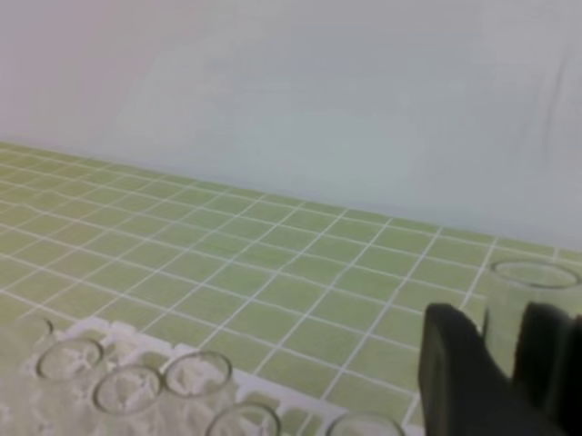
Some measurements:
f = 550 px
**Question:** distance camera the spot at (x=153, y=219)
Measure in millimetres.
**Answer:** about 548 mm

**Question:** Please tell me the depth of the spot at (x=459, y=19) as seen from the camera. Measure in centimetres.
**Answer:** about 44.3 cm

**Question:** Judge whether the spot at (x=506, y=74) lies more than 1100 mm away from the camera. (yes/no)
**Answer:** no

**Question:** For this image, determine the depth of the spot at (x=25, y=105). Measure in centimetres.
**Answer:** about 74.3 cm

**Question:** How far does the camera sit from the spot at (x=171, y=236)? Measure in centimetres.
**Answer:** about 51.3 cm

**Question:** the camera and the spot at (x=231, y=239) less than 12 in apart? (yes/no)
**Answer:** no

